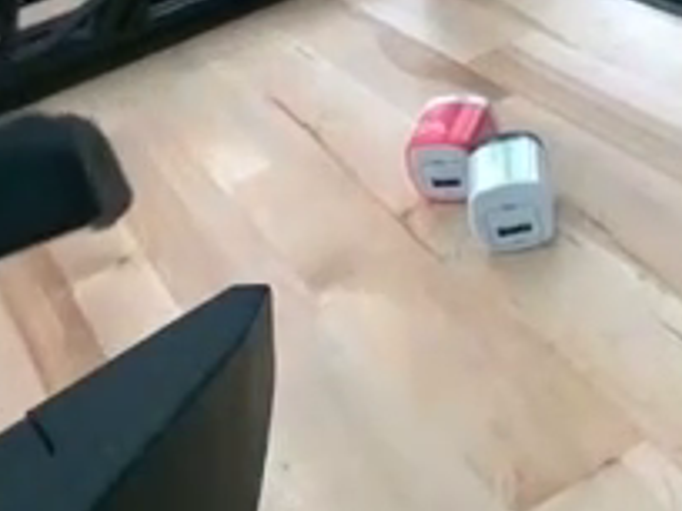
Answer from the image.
- the table at <646, 375> compared to the spot at <653, 172>, nearer: table at <646, 375>
- the spot at <148, 372> distance from lens (centimetres): 8.5
- larger camera distance the spot at <663, 125> or the spot at <309, 375>: spot at <663, 125>
